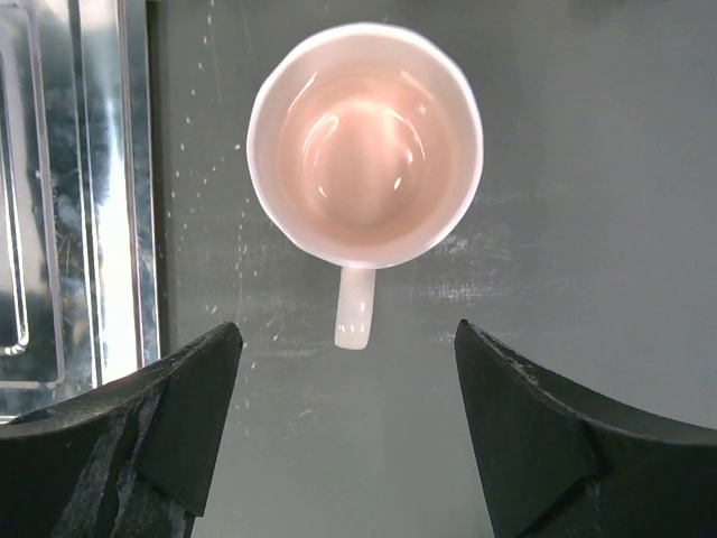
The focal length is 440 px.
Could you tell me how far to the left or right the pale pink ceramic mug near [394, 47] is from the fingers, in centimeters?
1.7 centimeters right or so.
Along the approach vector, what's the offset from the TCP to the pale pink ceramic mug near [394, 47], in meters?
0.086 meters more.
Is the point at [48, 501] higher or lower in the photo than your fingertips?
In the photo, the point at [48, 501] appears lower than the fingertips.
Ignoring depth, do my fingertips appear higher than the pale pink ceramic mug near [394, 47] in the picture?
No.
